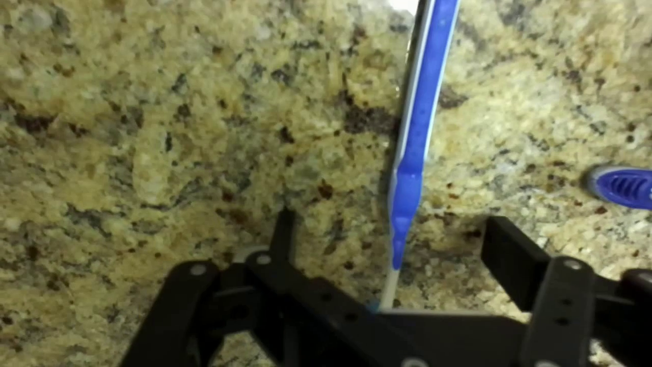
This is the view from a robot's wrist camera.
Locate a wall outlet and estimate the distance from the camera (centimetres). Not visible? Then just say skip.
skip

